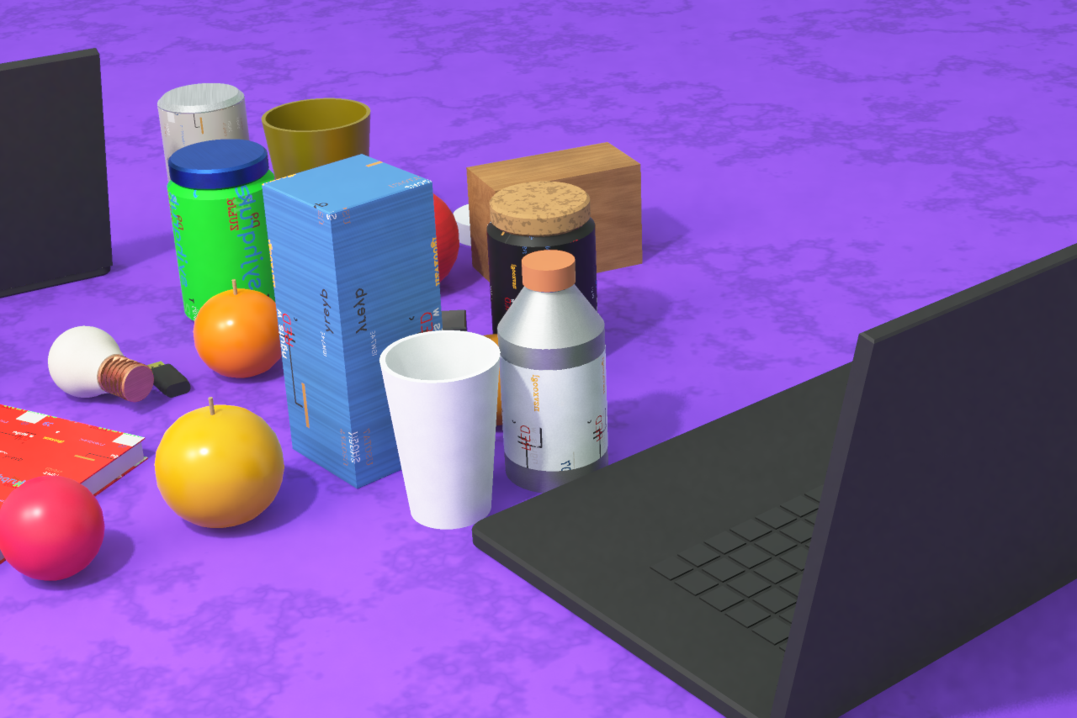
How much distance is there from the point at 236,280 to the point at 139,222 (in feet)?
0.848

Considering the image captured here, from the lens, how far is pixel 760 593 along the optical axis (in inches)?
35.13

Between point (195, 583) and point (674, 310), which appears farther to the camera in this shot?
point (674, 310)

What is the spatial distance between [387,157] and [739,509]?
27.36 inches

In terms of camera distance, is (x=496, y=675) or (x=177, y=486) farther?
(x=177, y=486)

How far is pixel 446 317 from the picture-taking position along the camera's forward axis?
117.3 centimetres

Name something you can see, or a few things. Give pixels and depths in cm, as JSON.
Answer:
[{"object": "bottle", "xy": [552, 377], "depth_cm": 98.3}, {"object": "cup", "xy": [444, 423], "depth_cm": 94.7}]

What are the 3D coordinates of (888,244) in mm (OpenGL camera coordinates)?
(267, 87, -1334)

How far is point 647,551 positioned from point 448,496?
4.65 inches

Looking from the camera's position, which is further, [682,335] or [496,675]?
[682,335]

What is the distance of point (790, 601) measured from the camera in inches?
34.78

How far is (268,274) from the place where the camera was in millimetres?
1232

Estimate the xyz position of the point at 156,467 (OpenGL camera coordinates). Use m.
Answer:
(-0.213, -0.061, -0.977)

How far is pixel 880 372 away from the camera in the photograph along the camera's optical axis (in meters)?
0.679

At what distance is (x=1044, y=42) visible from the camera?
1803mm

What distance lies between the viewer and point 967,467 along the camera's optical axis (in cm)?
76.8

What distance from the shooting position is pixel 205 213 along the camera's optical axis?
119.6 cm

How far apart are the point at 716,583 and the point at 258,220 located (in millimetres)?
472
